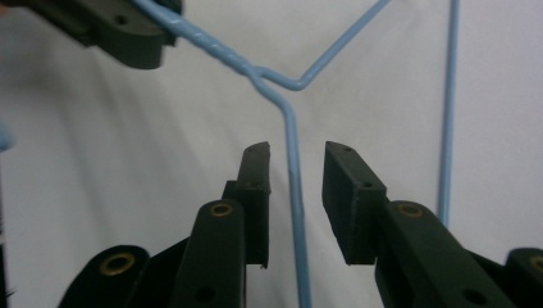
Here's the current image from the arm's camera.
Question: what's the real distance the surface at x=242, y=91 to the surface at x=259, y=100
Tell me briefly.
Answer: Roughly 0.5 inches in a straight line.

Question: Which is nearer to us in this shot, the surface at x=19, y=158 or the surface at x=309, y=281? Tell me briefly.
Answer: The surface at x=309, y=281 is in front.

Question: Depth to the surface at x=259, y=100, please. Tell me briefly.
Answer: 6.9 inches.

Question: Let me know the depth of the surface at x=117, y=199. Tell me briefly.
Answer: Somewhere near 6.1 inches.

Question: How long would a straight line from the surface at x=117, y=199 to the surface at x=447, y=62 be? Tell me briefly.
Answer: I get 8.6 inches.

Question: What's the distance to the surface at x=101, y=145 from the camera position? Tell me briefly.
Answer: Looks like 6.7 inches.

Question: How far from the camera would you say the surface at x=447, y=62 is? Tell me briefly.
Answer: Approximately 7.0 inches.

